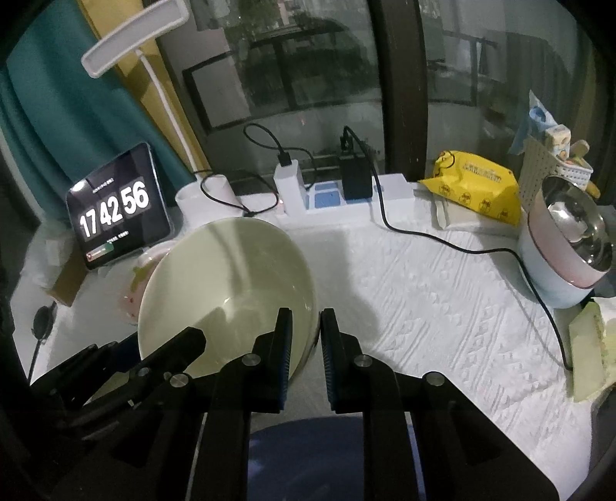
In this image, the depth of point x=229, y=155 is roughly 49.6 cm.
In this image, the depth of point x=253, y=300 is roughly 17.3 cm.
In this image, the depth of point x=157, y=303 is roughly 13.9 cm.
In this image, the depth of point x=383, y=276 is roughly 24.4 cm.
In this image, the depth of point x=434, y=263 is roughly 23.8 cm.
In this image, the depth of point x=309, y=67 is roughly 34.1 cm.
